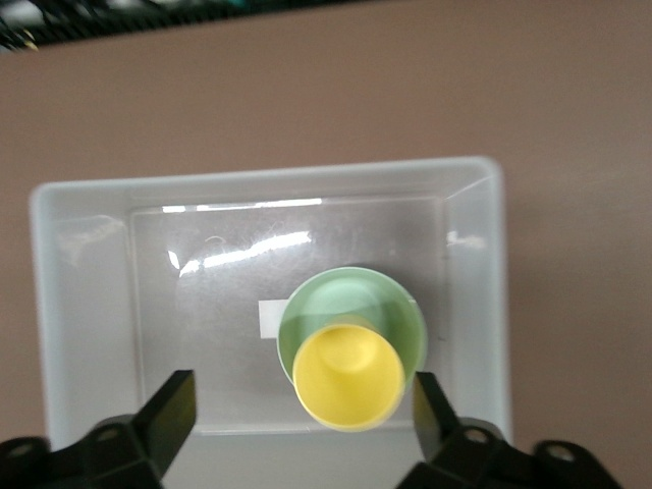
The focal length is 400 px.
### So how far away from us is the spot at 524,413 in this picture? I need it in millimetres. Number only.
353

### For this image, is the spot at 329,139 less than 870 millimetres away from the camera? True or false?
true

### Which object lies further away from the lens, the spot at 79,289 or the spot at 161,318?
spot at 161,318

